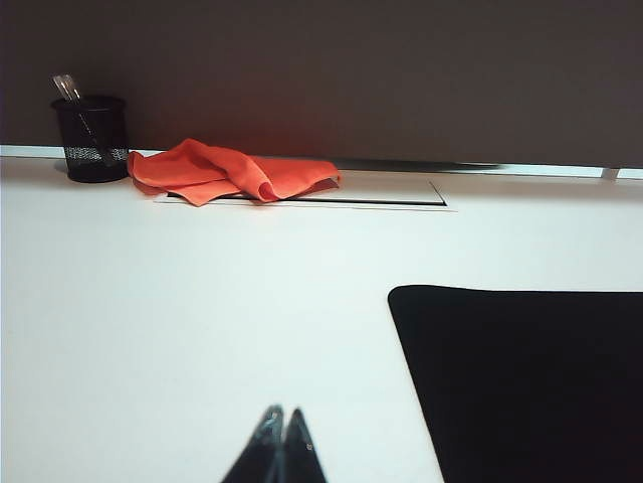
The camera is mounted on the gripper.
Which of the spot at pixel column 488, row 349 or the spot at pixel column 149, row 407 is the shorter distance from the camera?
Options: the spot at pixel column 488, row 349 | the spot at pixel column 149, row 407
the spot at pixel column 149, row 407
From where this photo was taken, how far away is the spot at pixel column 166, row 377?
Options: 31.8cm | 19.0cm
31.8cm
Measure the spot at pixel column 488, row 349 to the spot at pixel column 149, row 407, straight line.
Options: 11.4cm | 5.2cm | 2.4cm | 25.0cm
25.0cm
Estimate the camera's range to the spot at pixel column 439, row 319.
Options: 14.7cm | 23.9cm | 38.9cm | 9.0cm
38.9cm
Could you estimate how far the spot at pixel column 506, row 70 is from the camera?
Options: 65.3cm | 45.2cm
65.3cm
